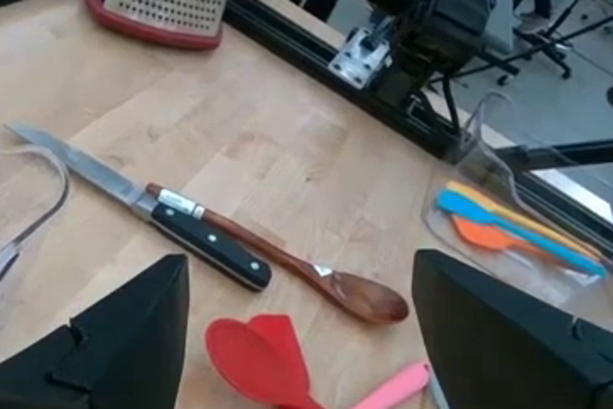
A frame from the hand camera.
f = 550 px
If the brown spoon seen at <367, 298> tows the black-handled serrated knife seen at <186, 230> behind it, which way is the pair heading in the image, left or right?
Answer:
right
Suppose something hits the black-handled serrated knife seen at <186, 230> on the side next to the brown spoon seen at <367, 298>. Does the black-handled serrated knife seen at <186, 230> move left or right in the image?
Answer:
left
